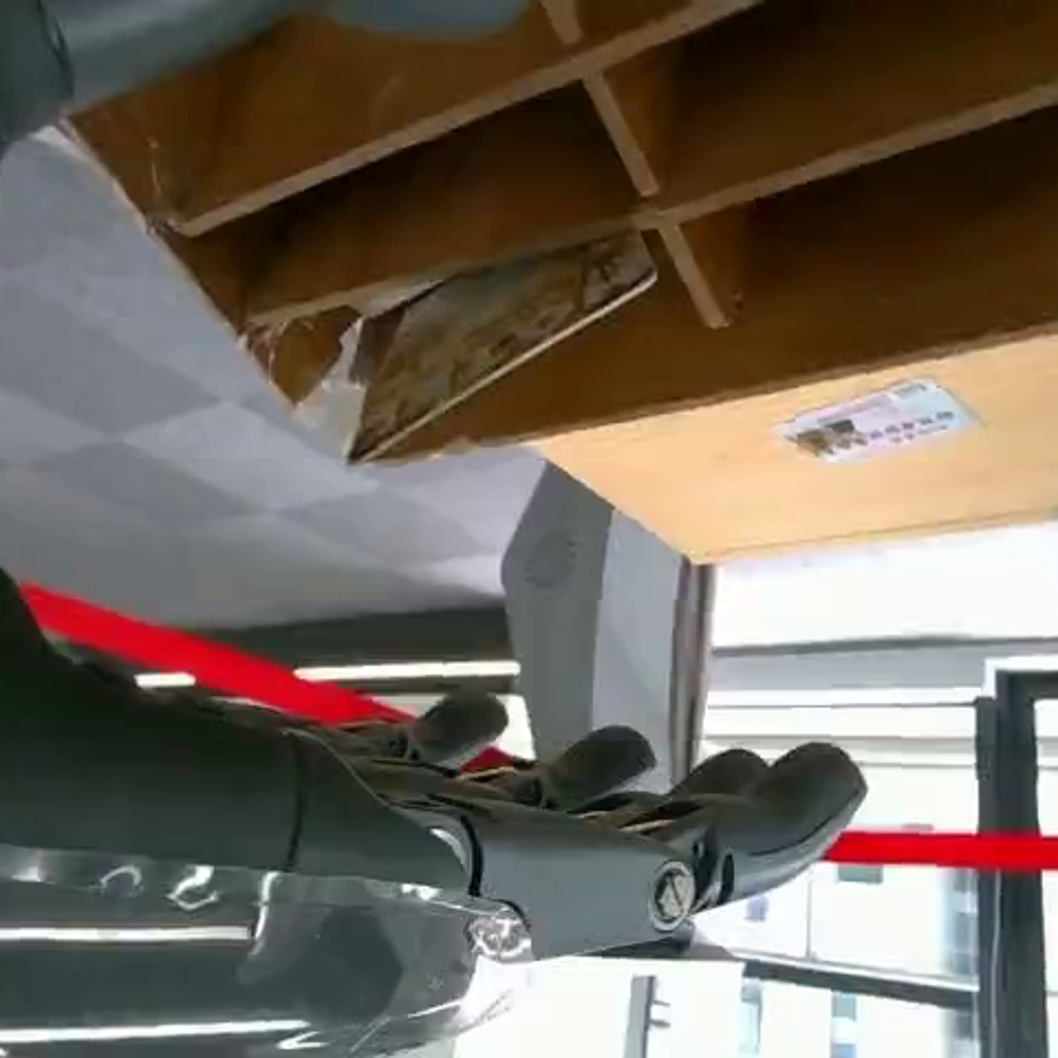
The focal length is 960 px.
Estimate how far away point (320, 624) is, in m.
4.16
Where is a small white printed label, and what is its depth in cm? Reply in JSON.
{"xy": [909, 413], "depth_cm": 44.8}
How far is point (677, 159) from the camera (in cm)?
15.9
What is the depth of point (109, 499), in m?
2.99
